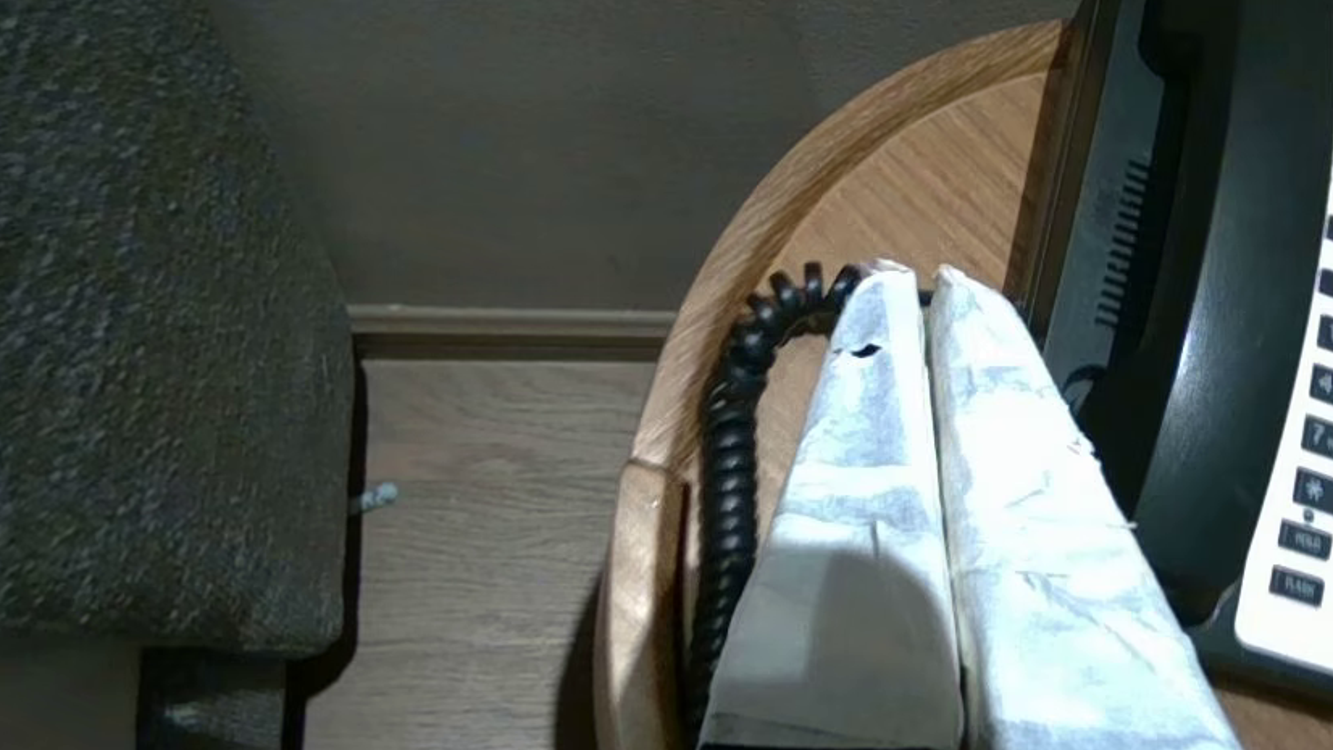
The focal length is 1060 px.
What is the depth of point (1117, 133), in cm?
29.7
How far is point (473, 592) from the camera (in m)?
0.816
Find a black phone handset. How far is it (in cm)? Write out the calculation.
Position in the image: (1198, 79)
Endpoints: (1039, 235), (1313, 279)
Apparent size = sqrt((1313 - 1039)**2 + (279 - 235)**2) = 278 px
True size ~ 7.6 cm
Distance from the camera = focal length * true size / apparent size = 1060 * 7.6 / 278 = 29.0 cm
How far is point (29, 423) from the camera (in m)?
0.291
